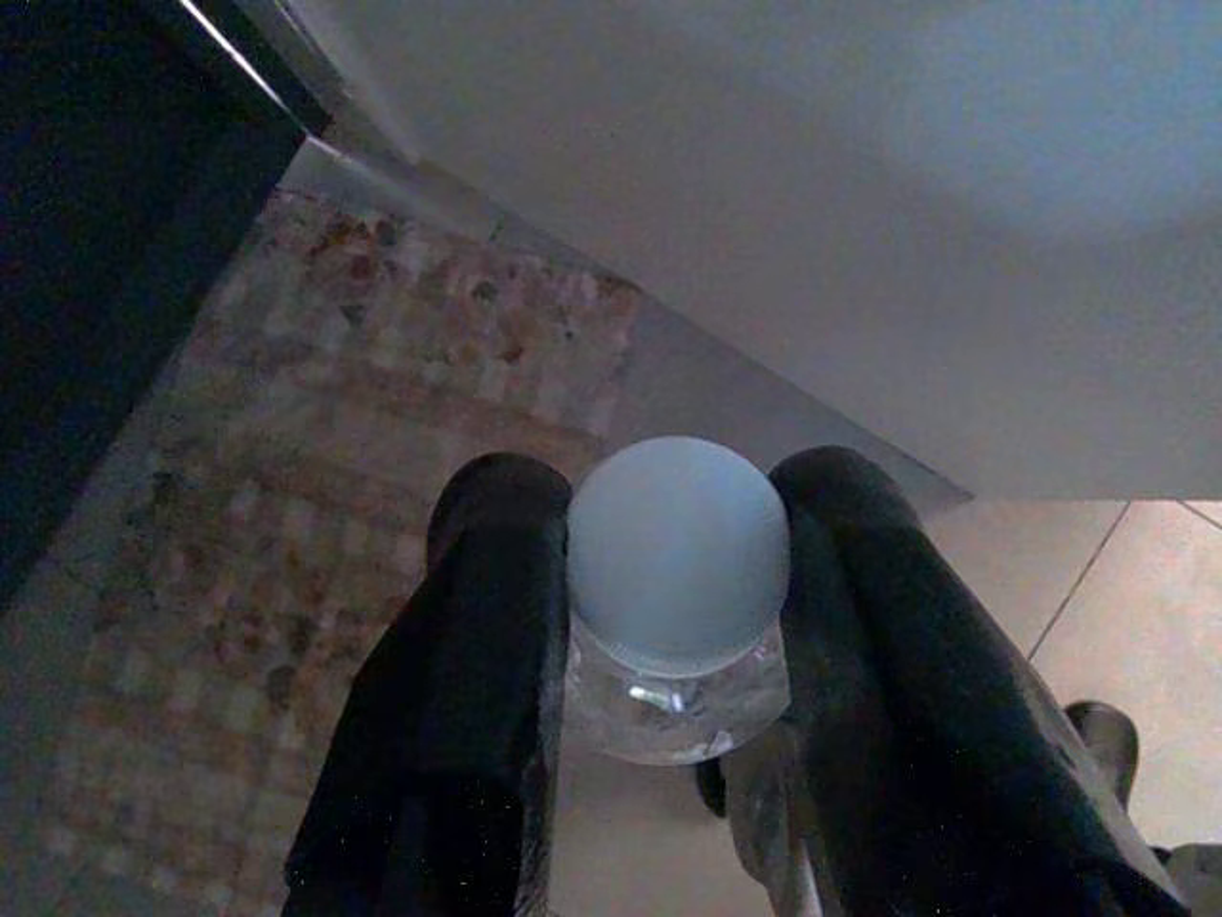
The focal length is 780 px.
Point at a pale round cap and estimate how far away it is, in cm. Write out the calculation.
Pixel: (678, 556)
Opposite edges: (677, 438), (677, 675)
Span in the image = 675 - 438 = 237 px
Real span ~ 2.8 cm
Depth = focal length * real span / span in the image = 780 * 2.8 / 237 = 9.2 cm
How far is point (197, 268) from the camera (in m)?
0.677
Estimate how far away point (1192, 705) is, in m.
0.621
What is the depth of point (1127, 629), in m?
0.626
